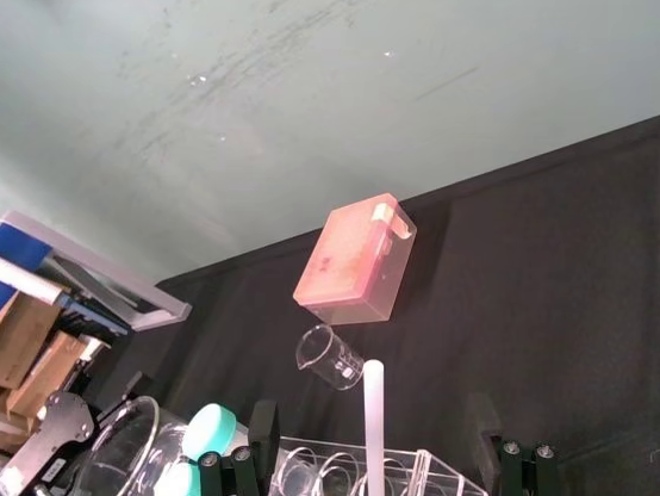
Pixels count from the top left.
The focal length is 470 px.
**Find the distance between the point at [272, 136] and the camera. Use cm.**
around 91.4 centimetres

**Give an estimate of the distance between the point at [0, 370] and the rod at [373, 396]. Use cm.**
around 193.7 centimetres

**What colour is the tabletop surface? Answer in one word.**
Black

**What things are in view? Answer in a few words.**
Plastic box, small beaker, white rod, capped bottles, clear rack, cardboard boxes, gripper

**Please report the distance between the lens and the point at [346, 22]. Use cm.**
around 68.2 centimetres

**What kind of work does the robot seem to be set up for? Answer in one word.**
Labwork

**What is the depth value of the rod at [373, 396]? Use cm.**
around 16.4 centimetres

